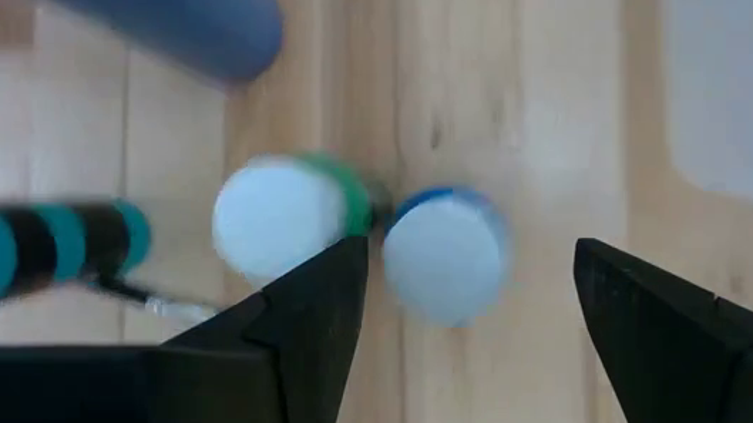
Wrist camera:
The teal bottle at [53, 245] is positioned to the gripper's left.
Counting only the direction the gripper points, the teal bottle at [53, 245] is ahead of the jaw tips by 4 centimetres.
